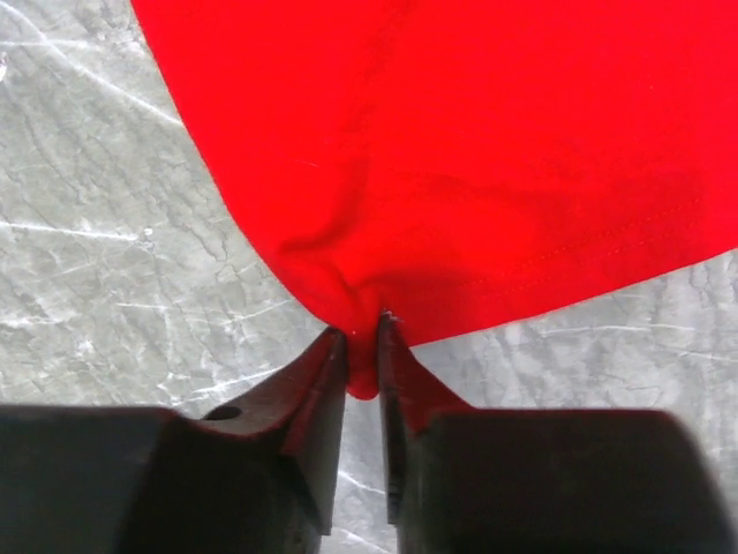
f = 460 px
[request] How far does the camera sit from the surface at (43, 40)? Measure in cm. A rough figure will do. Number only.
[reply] 12
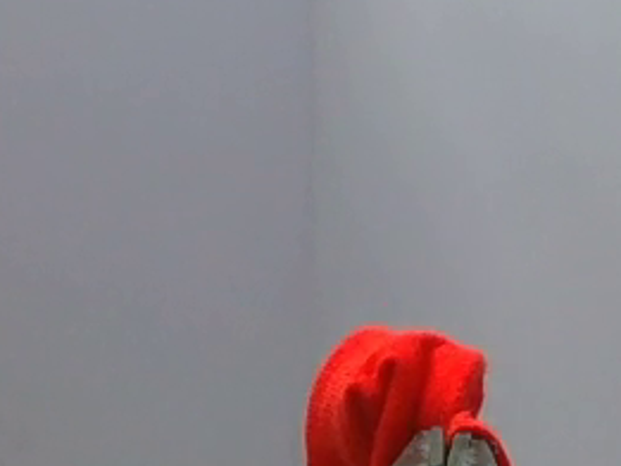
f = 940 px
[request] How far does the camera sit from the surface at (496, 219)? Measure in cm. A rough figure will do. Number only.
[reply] 77
